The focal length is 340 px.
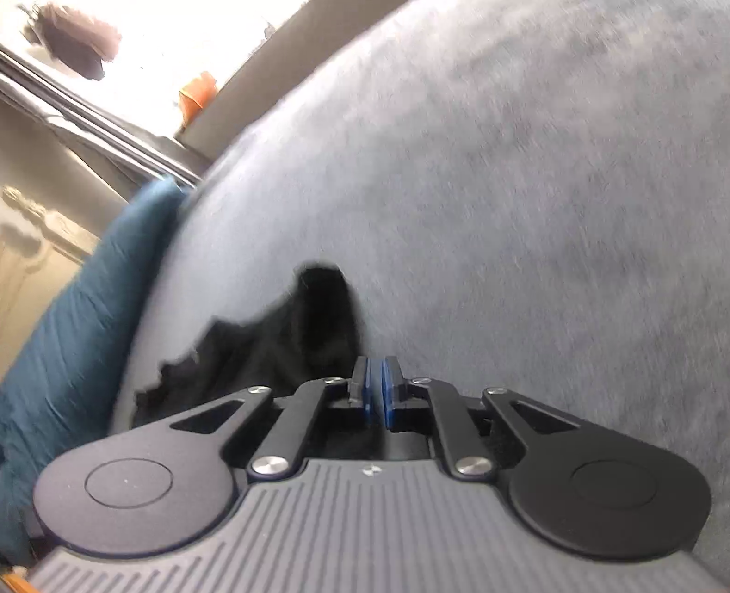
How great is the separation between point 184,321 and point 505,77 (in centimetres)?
45.4

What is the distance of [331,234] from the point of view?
250mm

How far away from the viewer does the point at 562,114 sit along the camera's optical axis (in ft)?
0.494

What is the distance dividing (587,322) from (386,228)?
0.438ft

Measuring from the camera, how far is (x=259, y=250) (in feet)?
1.099

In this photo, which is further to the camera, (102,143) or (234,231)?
(102,143)

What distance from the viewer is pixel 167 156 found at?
1261 millimetres

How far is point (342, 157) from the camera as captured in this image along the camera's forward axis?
0.304 meters

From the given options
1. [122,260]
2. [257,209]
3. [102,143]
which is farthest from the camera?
[102,143]

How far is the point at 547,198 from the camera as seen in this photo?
13.9cm

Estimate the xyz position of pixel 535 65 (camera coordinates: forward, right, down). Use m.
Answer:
(0.183, 0.121, -0.165)

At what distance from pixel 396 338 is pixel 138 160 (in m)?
1.527

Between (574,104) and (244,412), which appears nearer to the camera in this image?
(244,412)

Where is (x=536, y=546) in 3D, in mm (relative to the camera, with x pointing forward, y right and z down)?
(36, 25, 37)

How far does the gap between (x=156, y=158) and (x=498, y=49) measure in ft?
4.825

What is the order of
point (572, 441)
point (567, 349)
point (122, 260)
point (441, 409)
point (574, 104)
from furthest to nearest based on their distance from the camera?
1. point (122, 260)
2. point (574, 104)
3. point (567, 349)
4. point (441, 409)
5. point (572, 441)

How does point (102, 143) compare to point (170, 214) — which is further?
point (102, 143)

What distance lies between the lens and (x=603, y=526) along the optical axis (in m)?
0.035

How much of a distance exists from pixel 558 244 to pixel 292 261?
0.202 meters

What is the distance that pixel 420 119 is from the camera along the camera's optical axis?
9.62 inches

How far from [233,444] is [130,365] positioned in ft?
2.367

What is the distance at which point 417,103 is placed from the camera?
26.0 centimetres

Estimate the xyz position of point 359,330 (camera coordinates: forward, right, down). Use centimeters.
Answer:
(18.0, -0.3, 1.7)
